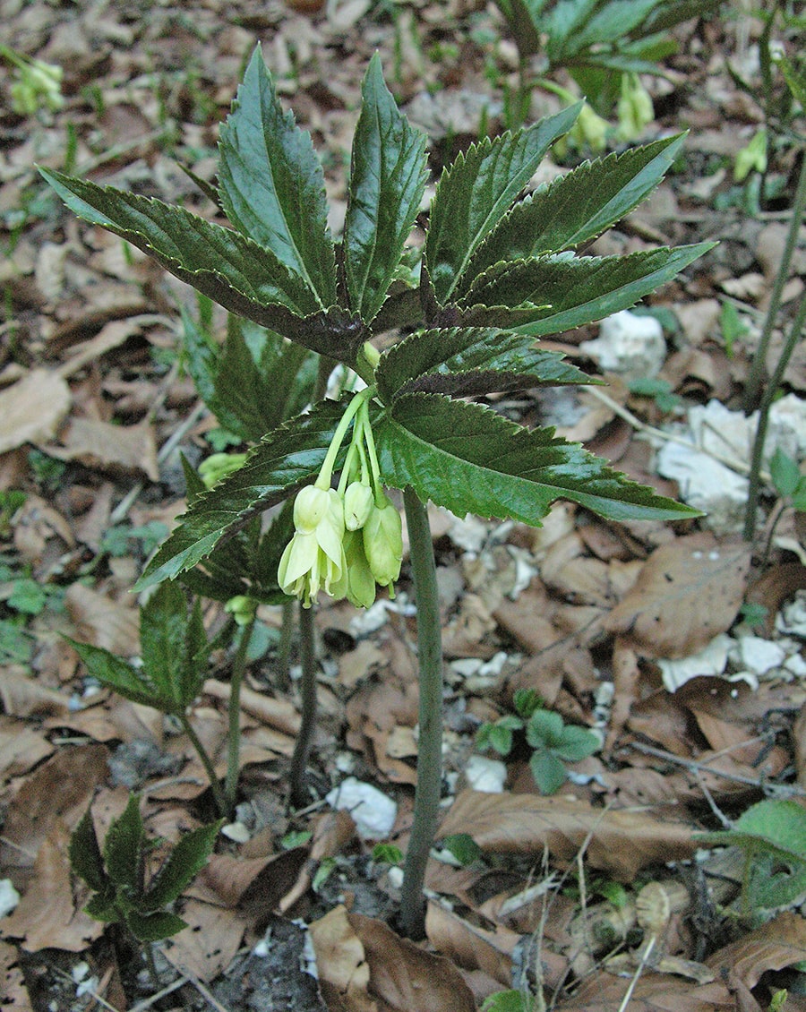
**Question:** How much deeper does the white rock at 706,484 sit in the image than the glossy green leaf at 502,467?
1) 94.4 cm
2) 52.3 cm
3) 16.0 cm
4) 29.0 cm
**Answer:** 4)

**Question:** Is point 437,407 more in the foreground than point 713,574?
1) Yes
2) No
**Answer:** 1)

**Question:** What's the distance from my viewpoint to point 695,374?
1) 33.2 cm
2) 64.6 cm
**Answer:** 2)

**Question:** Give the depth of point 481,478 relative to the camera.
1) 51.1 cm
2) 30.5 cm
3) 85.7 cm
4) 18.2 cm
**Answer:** 2)

